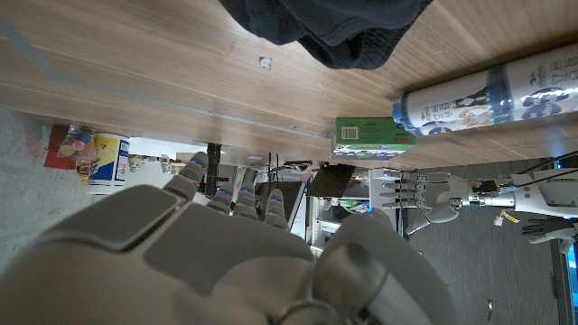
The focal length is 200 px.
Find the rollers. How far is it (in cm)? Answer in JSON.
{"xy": [497, 95], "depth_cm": 23.1}
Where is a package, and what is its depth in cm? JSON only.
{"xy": [375, 134], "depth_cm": 40.7}
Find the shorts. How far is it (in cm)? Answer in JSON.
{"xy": [326, 26], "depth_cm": 13.9}
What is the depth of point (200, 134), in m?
0.591
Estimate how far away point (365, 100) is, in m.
0.345
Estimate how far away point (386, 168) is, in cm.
106.4
